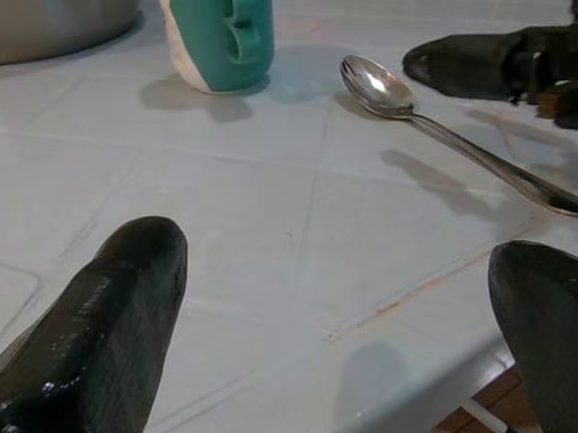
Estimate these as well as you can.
Prompt: The mug near (x=214, y=14) — depth? No need to be exact. Reply in plain English.
Response: Somewhere near 290mm.

Prompt: Tell me which of the point at (x=88, y=20) and the point at (x=472, y=361) sits nearer to the lens. Reply in plain English.
Response: Pretty sure it's the point at (x=472, y=361).

Prompt: The point at (x=56, y=225) and the point at (x=215, y=89): which is further from the camera? Reply in plain English.
Response: That would be the point at (x=215, y=89).

Prompt: Identify the one closer to the camera: the point at (x=262, y=388) or the point at (x=249, y=105). Reply in plain English.
Response: The closer one is the point at (x=262, y=388).

Prompt: At what distance from the camera does the point at (x=476, y=49) appear? No need to be exact. Reply in plain English.
Response: 208mm, roughly.

